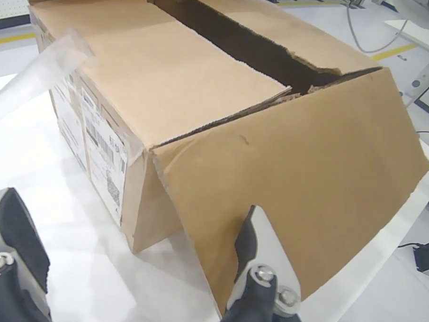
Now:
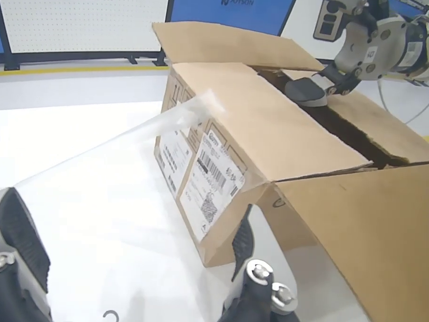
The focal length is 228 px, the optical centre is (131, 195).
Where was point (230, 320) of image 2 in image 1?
on the gripper
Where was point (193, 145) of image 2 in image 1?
[78, 111]
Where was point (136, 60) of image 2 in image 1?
hidden
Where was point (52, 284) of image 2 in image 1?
out of view
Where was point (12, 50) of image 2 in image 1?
out of view
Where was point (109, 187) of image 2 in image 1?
[11, 181]
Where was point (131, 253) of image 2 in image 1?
hidden
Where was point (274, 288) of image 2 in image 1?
on the gripper
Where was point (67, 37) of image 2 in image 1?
out of view
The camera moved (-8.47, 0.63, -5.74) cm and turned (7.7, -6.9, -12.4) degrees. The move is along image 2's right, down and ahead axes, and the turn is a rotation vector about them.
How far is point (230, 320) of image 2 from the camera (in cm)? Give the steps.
In image 1: it moves with the camera, so can't triangulate
Depth by eye ≈ 6.7 cm
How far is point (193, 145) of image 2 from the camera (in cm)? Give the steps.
In image 1: (78, 111)
Lens distortion: small
With the camera's turn undone = (78, 111) rotated by (-7.7, 6.9, 12.4) degrees = (123, 139)
Disparity in x = 123 - 193 = -70 px
Pixels from centre = 123 - 131 = -8 px
Depth = (focal length × move right - pixels from centre × move ahead) / disparity = (228 × (-8.47) - (-8) × (-5.74)) / (-70) = (-1931.16 - 45.92) / (-70) = -1977.08 / (-70) = 28.2 cm
